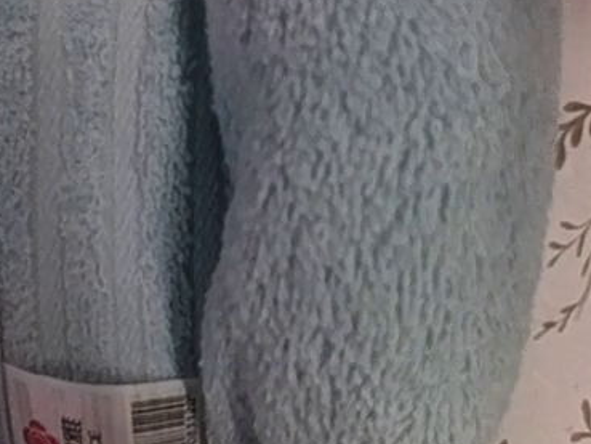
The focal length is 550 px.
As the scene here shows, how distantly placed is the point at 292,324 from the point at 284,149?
0.02 metres

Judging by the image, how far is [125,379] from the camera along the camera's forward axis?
0.09 m

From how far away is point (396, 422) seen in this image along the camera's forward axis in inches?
2.81

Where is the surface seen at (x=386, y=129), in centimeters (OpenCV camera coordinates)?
(1.2, -1.3, 7.3)

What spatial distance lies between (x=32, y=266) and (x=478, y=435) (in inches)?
3.12

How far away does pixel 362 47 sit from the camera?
0.07 meters

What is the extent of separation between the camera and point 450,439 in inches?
2.87

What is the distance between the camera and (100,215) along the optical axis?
8.9cm

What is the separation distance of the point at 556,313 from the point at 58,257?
0.338ft

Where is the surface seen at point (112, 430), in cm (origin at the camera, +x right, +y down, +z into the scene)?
(-3.3, 3.7, 9.0)

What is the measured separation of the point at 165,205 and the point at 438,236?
0.147 feet

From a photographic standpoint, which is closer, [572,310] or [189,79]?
[189,79]

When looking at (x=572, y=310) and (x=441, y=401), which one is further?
(x=572, y=310)

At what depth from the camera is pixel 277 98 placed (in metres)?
0.08

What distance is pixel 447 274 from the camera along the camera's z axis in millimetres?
75

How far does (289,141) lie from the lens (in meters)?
0.08

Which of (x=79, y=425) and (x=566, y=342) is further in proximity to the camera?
(x=566, y=342)

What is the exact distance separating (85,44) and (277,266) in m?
0.05

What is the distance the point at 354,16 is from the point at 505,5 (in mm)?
25

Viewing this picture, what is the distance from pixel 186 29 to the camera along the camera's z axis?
0.284ft

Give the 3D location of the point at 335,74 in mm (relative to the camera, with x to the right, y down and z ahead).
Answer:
(5, -20, 74)
